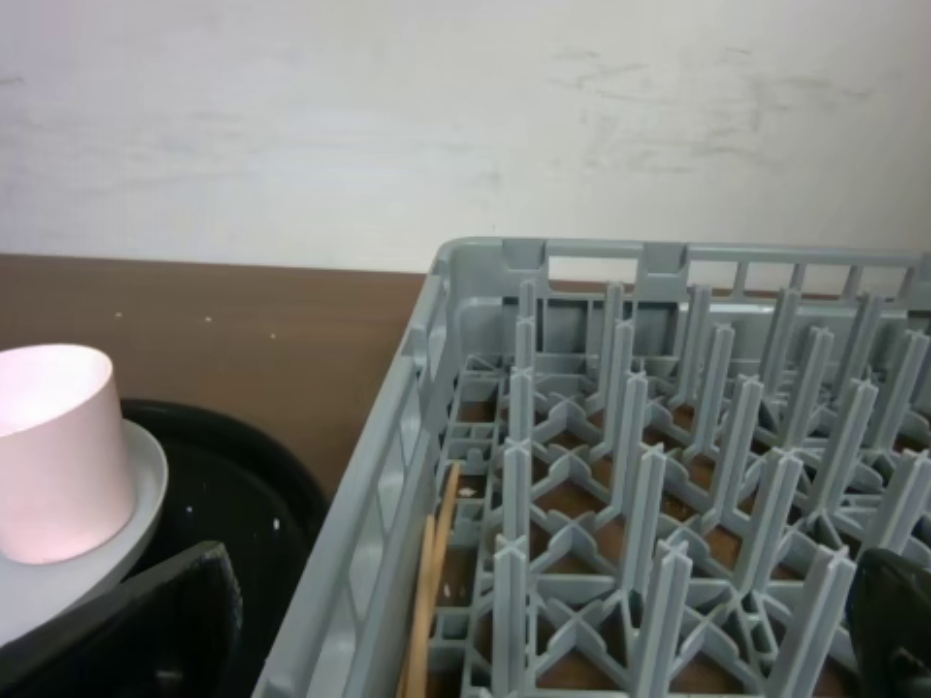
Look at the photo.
Operator: L/R offset to the pink cup from the tips? Use meters.
Robot: Left: 0.249 m
Operator: If the end effector travels 0.12 m straight along where it's pointed, does it stop short of the pink cup? True or false?
Robot: True
